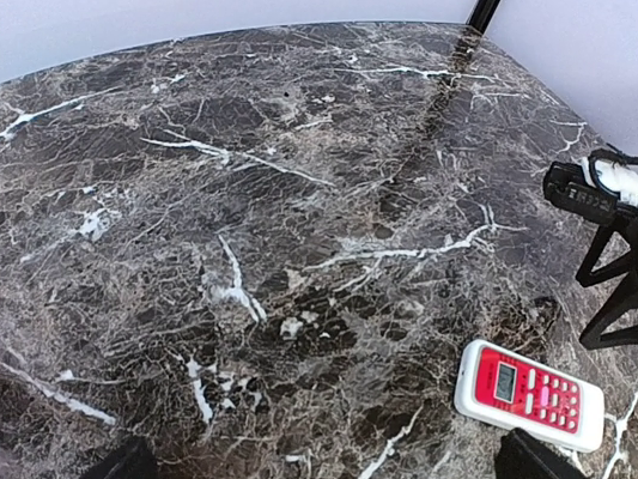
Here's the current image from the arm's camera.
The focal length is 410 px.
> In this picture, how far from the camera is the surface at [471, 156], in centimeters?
Around 41.1 cm.
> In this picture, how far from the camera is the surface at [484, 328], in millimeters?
Looks like 287 mm.
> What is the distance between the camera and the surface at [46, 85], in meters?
It's about 0.342 m away.
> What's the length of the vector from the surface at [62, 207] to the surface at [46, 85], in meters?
Around 0.180 m, point to point.
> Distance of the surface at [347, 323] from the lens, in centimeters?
26.7 cm.
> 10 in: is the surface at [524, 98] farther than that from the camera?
Yes
